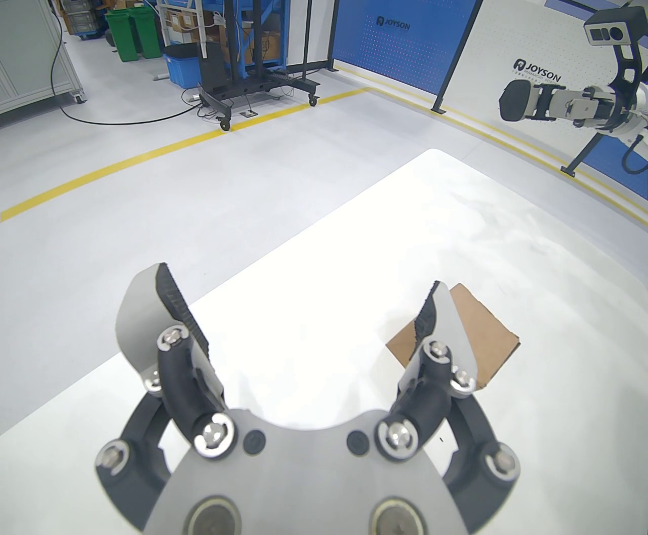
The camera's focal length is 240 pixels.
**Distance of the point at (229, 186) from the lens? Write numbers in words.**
Fifty-five inches.

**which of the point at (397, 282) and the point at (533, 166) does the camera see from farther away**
The point at (533, 166).

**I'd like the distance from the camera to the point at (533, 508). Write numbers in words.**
Eight inches.

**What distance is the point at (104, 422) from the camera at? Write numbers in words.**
Eight inches.

